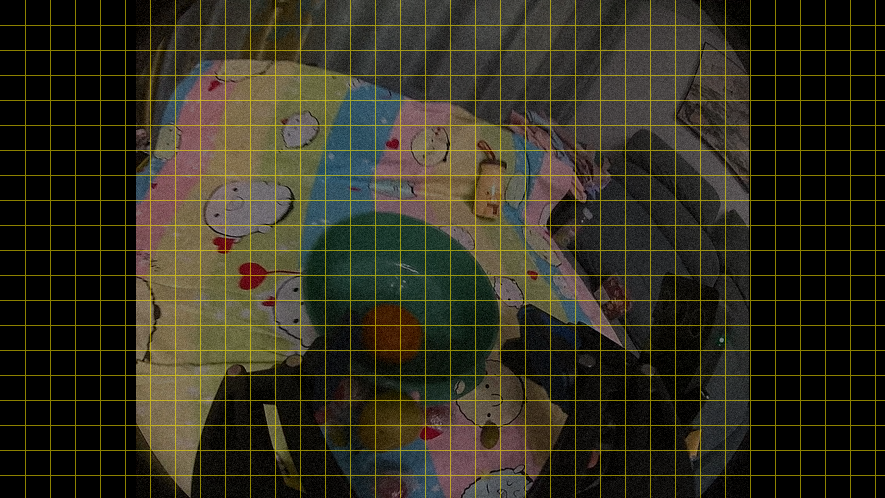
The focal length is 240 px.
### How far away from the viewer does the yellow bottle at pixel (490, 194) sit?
52.0 centimetres

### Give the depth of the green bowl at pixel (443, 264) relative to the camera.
32.2 centimetres

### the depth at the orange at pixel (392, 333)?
20.9 centimetres

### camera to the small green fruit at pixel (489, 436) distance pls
19.3 centimetres

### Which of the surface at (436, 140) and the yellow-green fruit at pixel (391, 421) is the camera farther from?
the surface at (436, 140)

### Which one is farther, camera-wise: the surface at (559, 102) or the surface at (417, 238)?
the surface at (559, 102)

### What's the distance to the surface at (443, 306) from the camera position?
31.6 centimetres

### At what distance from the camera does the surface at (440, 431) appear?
18.3 centimetres

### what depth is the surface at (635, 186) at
71.5 centimetres

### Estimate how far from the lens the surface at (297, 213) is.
31.5 centimetres

